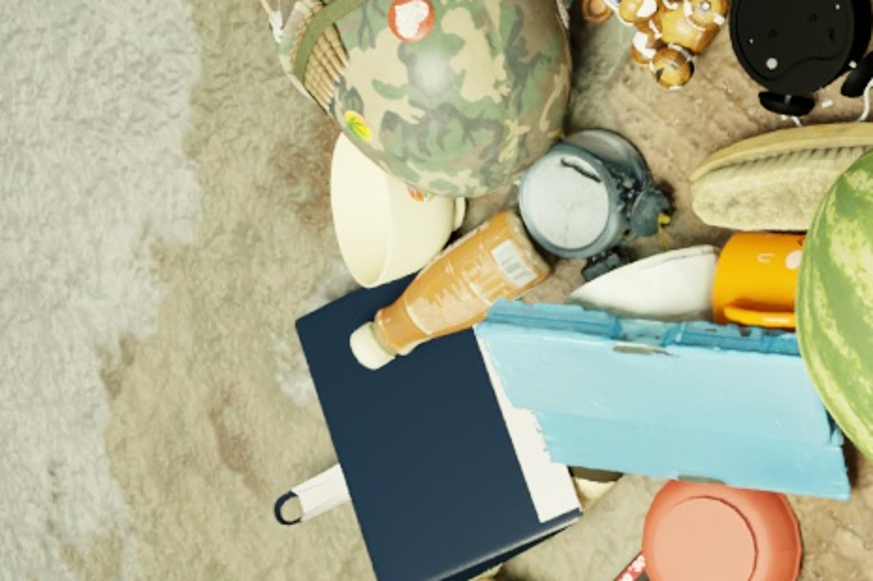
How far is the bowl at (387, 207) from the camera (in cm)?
128.0
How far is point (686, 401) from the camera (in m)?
1.135
